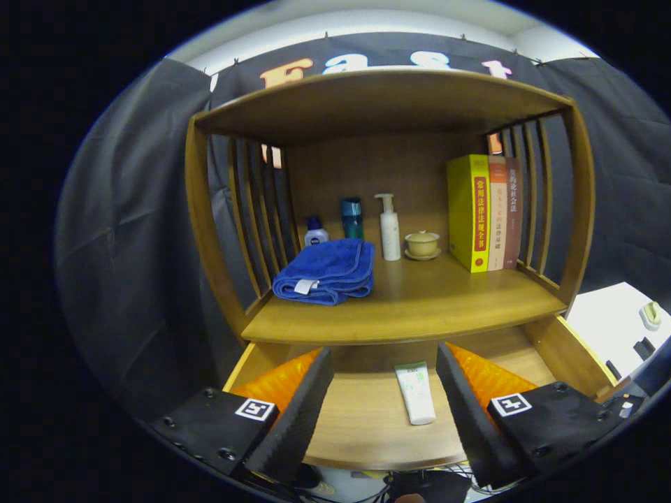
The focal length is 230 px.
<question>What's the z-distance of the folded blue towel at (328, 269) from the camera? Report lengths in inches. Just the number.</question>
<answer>16.2</answer>
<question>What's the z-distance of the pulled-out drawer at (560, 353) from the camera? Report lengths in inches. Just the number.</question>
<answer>7.4</answer>
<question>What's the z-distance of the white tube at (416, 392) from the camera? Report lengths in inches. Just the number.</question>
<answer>10.5</answer>
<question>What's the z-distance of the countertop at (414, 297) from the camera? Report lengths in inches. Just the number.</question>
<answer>14.4</answer>
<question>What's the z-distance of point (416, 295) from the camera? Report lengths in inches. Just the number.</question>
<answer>14.4</answer>
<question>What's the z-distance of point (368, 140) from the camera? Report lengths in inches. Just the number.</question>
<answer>20.7</answer>
